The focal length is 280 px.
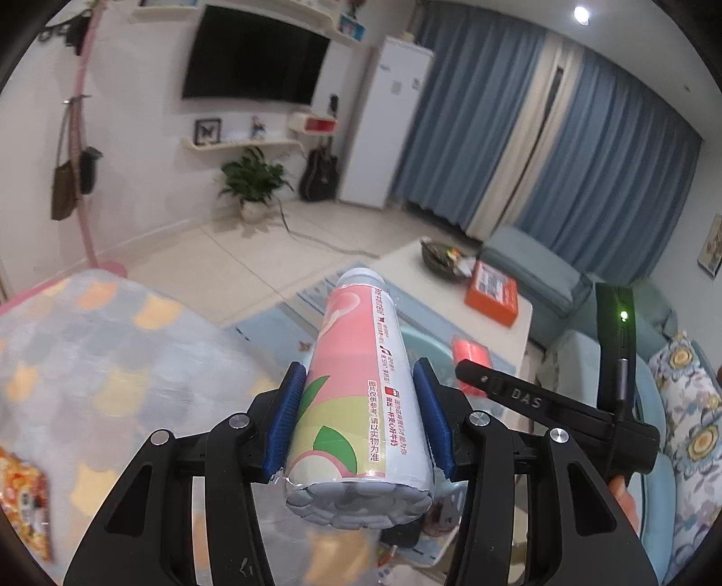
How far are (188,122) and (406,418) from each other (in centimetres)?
186.8

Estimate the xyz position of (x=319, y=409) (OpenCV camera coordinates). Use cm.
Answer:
(-1.4, 3.7, 8.7)

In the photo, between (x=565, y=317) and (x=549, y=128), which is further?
(x=549, y=128)

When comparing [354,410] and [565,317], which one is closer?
[354,410]

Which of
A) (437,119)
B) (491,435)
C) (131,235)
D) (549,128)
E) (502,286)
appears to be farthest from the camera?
(437,119)

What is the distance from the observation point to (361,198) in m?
2.583

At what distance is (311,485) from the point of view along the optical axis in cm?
6.2

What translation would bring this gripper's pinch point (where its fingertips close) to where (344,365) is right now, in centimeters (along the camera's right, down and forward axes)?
(-0.7, -0.9, -2.7)

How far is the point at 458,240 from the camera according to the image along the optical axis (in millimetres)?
2663

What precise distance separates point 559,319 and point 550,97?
6.825ft

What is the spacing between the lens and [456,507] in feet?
1.271

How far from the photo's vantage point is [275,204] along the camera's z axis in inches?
85.39

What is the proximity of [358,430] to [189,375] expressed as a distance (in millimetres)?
187

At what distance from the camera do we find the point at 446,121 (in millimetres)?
2211

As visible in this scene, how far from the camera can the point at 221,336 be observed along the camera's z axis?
0.232 meters

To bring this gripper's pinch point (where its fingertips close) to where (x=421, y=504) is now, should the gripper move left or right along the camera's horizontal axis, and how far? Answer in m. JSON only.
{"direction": "right", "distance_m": 0.019}

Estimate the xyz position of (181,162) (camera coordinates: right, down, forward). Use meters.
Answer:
(-1.121, -0.841, 1.295)

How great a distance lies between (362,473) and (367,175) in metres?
2.657

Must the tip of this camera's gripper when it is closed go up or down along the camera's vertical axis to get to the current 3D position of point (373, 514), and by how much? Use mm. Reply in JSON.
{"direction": "down", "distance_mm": 38}

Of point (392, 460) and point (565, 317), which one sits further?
point (565, 317)

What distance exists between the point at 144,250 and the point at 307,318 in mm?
1392

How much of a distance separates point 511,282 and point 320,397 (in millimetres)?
1289

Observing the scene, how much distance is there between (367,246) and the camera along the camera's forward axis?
81.00 inches

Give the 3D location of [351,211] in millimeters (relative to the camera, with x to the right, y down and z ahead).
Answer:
(-99, -819, 2522)

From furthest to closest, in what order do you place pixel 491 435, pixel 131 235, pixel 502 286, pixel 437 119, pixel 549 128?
pixel 437 119 > pixel 549 128 > pixel 131 235 > pixel 502 286 > pixel 491 435

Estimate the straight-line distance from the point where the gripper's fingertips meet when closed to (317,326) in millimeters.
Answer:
631

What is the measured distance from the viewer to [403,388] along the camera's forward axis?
3.84 inches
